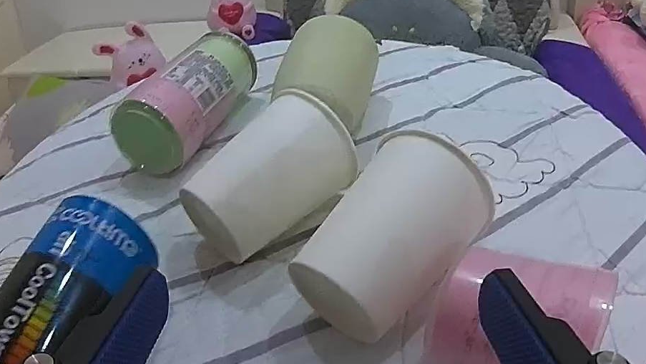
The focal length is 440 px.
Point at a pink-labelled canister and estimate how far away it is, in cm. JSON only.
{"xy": [167, 115], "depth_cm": 28.0}
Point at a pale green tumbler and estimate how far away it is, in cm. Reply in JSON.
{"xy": [330, 60], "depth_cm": 31.5}
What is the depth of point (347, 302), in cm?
17.0
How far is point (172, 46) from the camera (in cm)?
127.6
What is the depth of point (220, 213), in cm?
21.2
